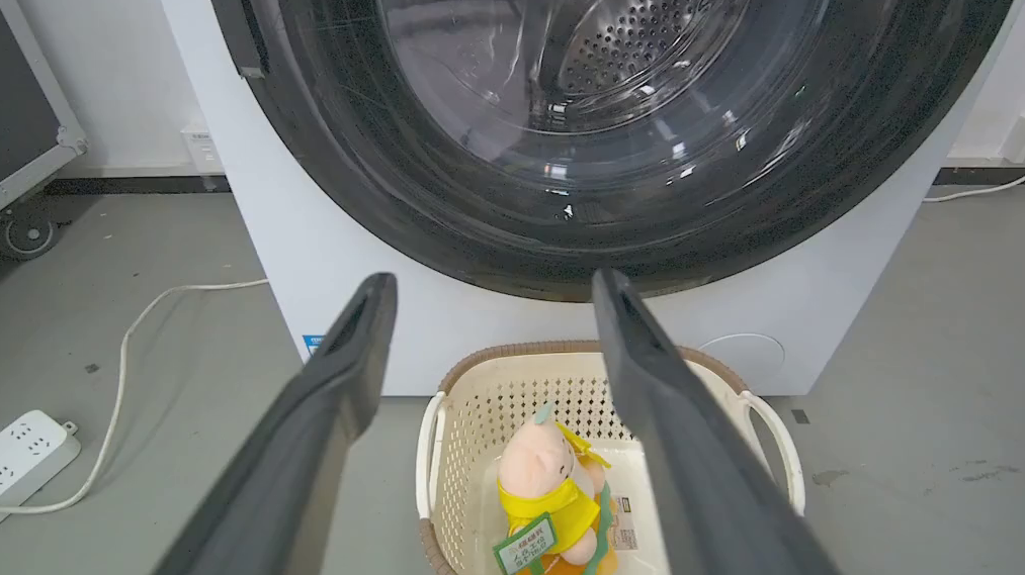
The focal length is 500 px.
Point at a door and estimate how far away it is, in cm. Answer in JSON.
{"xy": [573, 229], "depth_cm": 40.2}
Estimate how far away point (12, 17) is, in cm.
81.7
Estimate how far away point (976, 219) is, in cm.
91.6
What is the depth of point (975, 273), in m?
0.80
